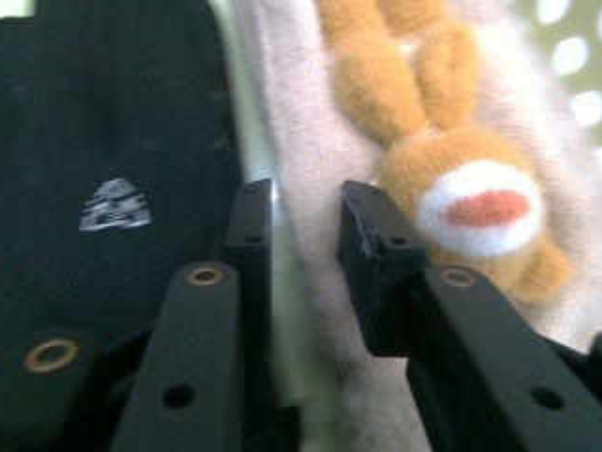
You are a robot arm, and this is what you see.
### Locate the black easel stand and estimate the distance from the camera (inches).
black easel stand not found

### From the camera, how far is the spot at pixel (379, 140)?
4.0 in

### Estimate the distance between the camera and the spot at pixel (522, 108).
4.0 in

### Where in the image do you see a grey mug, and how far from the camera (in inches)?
not visible

### Point to the orange plush rabbit.
(448, 161)

